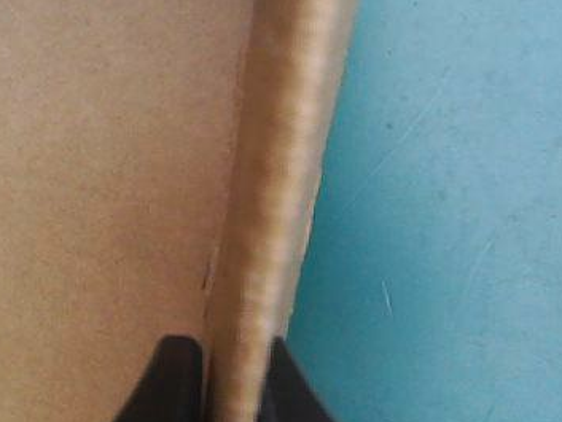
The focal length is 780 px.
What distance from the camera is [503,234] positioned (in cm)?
25.5

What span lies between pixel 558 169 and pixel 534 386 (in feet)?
0.22

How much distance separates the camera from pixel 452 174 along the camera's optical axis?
256 mm

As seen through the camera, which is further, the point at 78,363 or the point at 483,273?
the point at 483,273

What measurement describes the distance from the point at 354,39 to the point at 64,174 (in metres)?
0.12

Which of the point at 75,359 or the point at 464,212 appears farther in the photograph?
the point at 464,212

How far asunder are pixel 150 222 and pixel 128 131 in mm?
21

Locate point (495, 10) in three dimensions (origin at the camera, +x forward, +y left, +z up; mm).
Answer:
(252, -67, 63)

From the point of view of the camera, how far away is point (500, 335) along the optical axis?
25.7cm

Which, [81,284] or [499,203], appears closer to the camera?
[81,284]

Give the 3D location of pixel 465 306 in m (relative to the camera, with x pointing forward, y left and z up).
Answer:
(0.257, -0.058, -0.030)

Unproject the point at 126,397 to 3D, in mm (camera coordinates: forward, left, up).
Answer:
(188, 37, -45)

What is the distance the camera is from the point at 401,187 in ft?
0.84

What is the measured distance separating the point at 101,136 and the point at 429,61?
12.3 cm

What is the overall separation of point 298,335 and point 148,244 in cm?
9.7

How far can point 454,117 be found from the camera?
0.836 feet

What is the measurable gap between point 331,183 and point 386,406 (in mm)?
74

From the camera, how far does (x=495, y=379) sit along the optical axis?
0.26 metres

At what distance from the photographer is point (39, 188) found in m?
0.18

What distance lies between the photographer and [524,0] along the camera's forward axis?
252 millimetres

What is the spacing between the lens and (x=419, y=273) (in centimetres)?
25.8
